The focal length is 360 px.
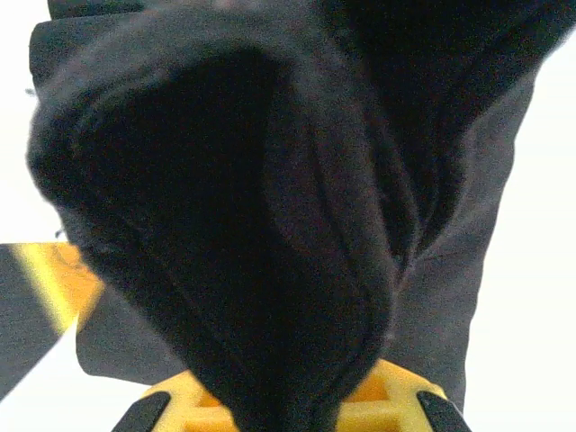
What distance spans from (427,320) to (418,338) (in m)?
0.01

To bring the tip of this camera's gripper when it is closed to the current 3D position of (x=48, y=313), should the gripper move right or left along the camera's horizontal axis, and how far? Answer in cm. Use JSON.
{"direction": "left", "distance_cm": 8.2}

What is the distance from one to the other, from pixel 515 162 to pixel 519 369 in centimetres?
10.4

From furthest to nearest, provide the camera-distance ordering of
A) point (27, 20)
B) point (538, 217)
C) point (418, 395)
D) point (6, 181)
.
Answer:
point (6, 181), point (27, 20), point (538, 217), point (418, 395)

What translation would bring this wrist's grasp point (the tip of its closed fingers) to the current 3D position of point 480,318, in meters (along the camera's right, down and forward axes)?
(0.097, 0.014, 0.084)

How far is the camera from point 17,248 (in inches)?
4.45

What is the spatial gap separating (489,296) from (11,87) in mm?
328

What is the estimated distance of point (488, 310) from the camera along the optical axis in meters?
0.18

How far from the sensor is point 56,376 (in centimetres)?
29.4

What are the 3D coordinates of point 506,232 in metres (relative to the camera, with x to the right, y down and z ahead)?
(0.103, 0.006, 0.166)

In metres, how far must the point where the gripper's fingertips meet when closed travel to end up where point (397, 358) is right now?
0.11

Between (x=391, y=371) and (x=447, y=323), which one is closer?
(x=391, y=371)

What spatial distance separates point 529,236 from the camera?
0.16 metres

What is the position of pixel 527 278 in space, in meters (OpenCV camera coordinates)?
(0.114, 0.028, 0.167)

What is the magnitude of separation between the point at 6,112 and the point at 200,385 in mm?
283

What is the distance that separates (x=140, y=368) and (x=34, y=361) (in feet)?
0.46

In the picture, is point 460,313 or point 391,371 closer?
point 391,371

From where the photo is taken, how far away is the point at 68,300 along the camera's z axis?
0.12 meters

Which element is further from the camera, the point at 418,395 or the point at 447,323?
the point at 447,323

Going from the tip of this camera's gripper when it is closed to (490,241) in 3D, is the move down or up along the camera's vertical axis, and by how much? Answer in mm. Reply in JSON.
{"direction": "up", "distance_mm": 25}

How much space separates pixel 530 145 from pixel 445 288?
0.247 feet

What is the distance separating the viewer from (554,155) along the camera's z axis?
154 mm

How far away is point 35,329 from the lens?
0.11 m

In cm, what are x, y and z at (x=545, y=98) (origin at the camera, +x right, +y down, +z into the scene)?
(11.1, -5.2, 15.1)

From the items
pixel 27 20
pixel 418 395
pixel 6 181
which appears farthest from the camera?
pixel 6 181

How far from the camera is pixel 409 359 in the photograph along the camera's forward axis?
17.9 cm

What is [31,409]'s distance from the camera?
31.4cm
